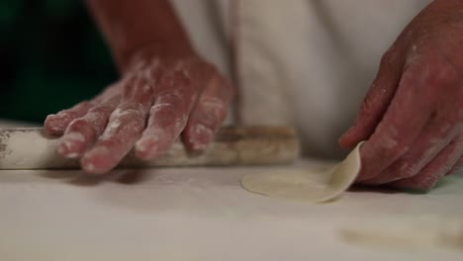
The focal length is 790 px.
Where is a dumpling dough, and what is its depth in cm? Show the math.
Location: (307, 181)
Endpoints: (245, 189), (359, 171)
Size in the image = sqrt((359 - 245)^2 + (189 - 171)^2) = 115 px
Physical size ≈ 7.6 cm
Depth = focal length * physical size / size in the image = 790 * 7.6 / 115 = 52.2 cm
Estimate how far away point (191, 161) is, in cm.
58.8
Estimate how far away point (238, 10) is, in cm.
72.5
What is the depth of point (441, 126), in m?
0.479
